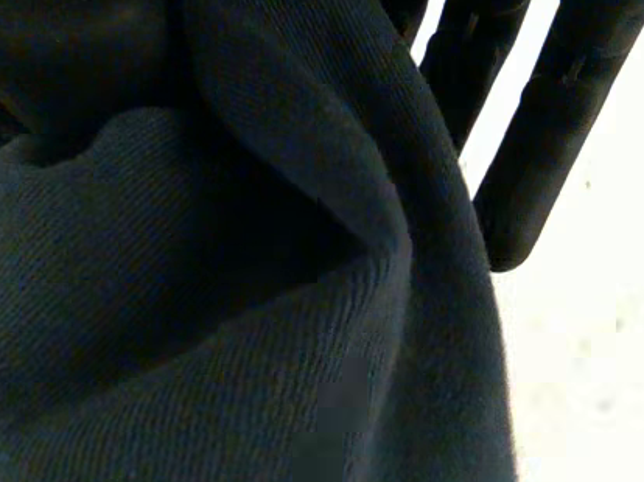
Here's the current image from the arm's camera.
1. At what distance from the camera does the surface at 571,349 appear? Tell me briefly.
Around 0.507 metres.
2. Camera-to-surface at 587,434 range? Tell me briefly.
Its depth is about 0.480 metres.
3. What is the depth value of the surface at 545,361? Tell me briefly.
Roughly 0.502 metres.
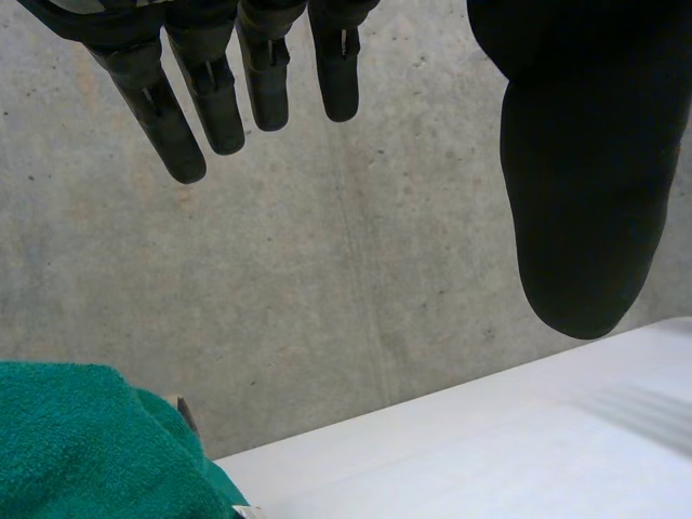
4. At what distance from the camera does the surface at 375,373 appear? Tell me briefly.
Around 0.718 metres.
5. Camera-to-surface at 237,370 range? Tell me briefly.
Its depth is about 0.664 metres.
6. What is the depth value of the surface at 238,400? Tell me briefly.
Roughly 0.665 metres.
